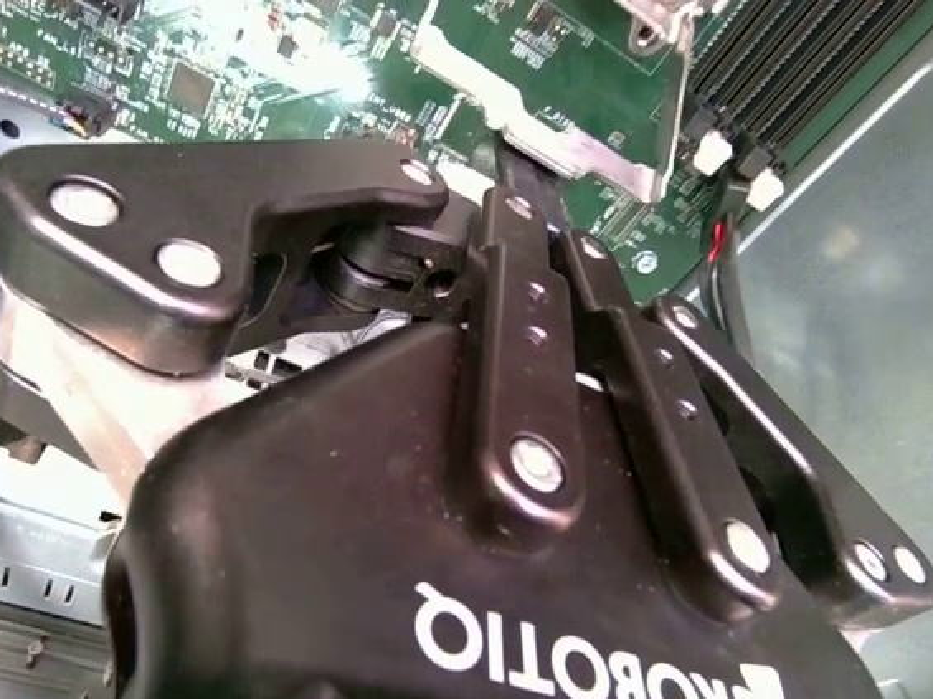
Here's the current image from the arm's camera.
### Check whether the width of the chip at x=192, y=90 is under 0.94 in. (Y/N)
Y

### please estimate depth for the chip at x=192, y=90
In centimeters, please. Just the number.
18.2

